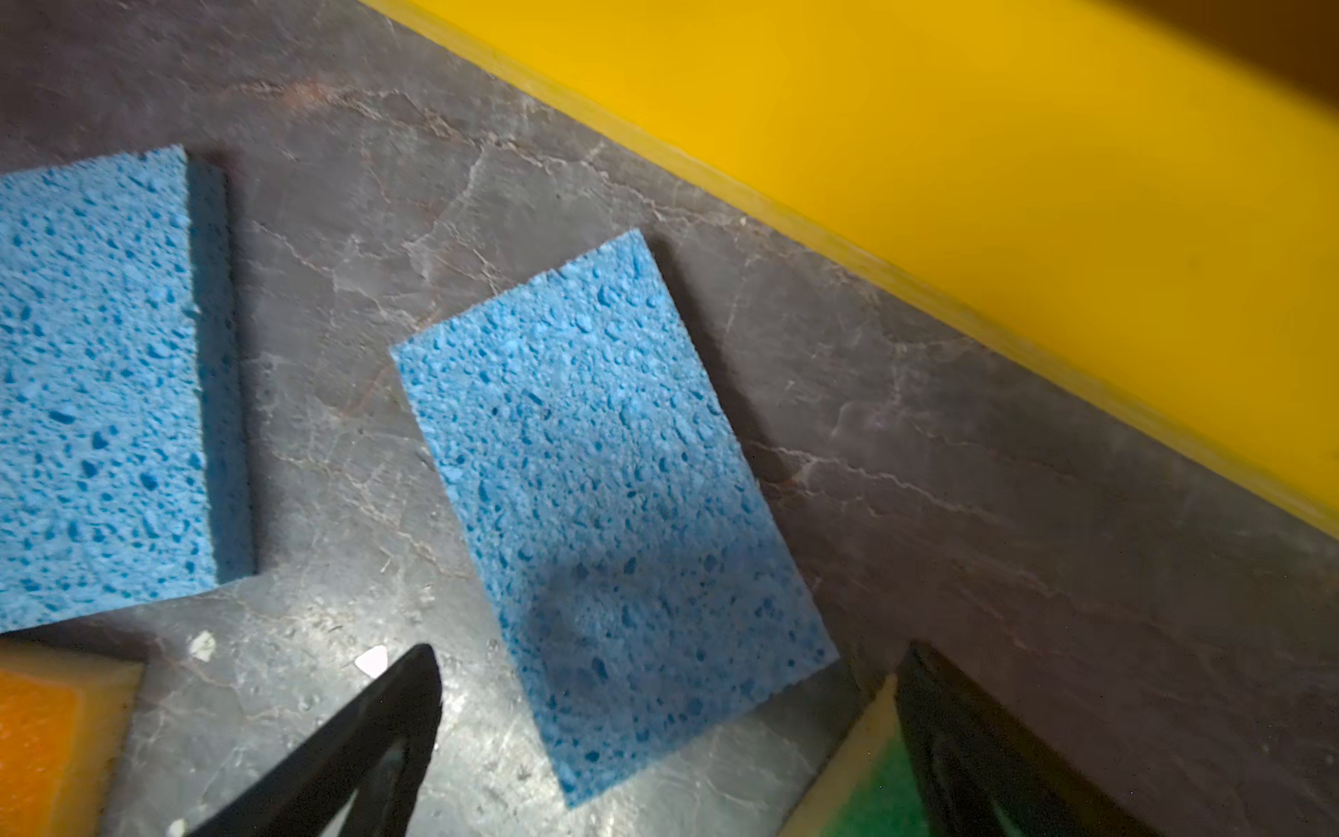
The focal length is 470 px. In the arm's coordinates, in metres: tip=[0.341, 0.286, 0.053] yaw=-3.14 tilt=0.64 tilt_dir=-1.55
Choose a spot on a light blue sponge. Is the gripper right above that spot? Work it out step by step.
Light blue sponge: at (657, 614)
Going straight down, the gripper lands at: (657, 635)
Offset right in the image ≈ 0.000 m
Offset up in the image ≈ 0.005 m
Image right, in the arm's axes = (cos(yaw), sin(yaw)) = (cos(-3.14), sin(-3.14)) = (-1.000, -0.002)
Image up, in the arm's axes = (-sin(yaw), cos(yaw)) = (0.002, -1.000)
Move = offset right * image right + offset up * image up = 0.000 * (-1.000, -0.002) + 0.005 * (0.002, -1.000) = (0.000, -0.005) m
New position = tip + move = (0.341, 0.286) + (0.000, -0.005) = (0.341, 0.281) m
Distance to move = sqrt(0.000^2 + (-0.005)^2) = 0.005 m
Lined up (within 0.02 m)? 0.005 < 0.02, so yes
